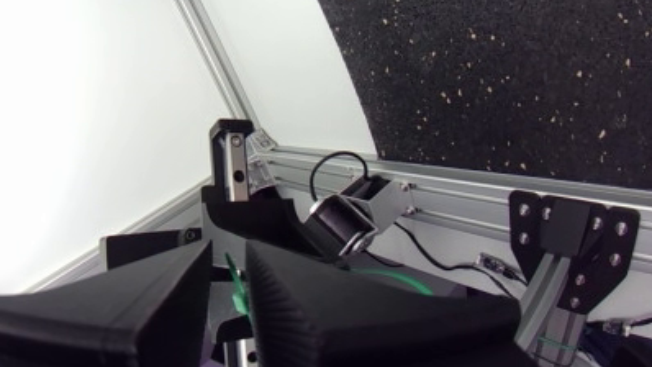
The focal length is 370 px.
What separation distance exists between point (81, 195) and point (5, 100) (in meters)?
0.253

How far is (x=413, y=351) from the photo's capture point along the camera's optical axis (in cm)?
4.8

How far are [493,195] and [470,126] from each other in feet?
0.268

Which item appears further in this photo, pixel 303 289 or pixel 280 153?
pixel 280 153

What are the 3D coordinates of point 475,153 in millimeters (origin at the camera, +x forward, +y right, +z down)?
(418, 180, -32)

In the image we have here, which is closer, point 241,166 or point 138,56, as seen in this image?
point 241,166

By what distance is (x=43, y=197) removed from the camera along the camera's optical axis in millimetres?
579

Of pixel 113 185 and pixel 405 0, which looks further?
pixel 113 185

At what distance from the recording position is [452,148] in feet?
1.443

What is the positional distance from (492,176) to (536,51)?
15.9cm

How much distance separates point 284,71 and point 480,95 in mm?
370

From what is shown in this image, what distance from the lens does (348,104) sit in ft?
1.836

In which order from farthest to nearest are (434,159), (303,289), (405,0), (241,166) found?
(434,159) → (405,0) → (241,166) → (303,289)

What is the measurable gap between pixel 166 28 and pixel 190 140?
0.826 feet

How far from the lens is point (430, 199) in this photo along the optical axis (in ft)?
1.590

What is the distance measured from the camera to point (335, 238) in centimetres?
46.4

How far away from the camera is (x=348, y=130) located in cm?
59.6

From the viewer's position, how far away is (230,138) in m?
0.201

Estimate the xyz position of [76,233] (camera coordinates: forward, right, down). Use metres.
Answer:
(0.634, -0.501, 0.115)

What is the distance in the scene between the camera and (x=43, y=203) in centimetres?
58.1

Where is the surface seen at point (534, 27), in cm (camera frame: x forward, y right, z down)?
(27.9, 19.9, -13.0)

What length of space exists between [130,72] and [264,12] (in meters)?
0.318

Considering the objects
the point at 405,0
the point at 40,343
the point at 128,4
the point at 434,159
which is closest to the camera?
the point at 40,343
